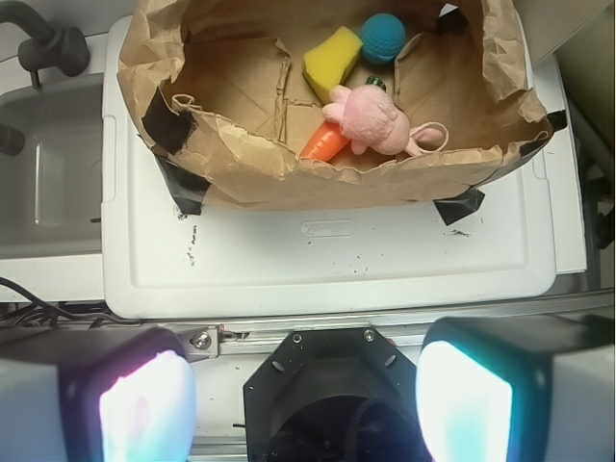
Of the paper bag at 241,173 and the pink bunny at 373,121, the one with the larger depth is the pink bunny.
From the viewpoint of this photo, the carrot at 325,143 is 264 millimeters away.
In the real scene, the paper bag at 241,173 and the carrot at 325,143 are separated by 121 millimeters, point to point.
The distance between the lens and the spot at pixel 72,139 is 299 millimeters.
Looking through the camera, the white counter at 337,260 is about 277 millimeters away.
